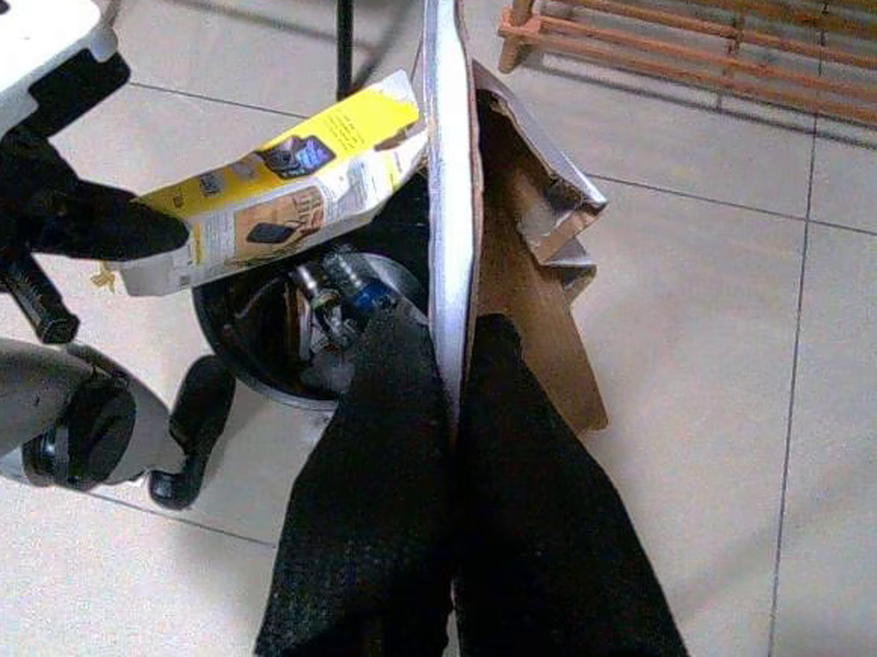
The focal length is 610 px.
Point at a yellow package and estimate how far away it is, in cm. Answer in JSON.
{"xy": [321, 180], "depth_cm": 33.2}
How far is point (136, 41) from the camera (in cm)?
87.6
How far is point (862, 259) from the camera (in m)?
0.758
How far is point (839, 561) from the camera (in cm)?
68.3
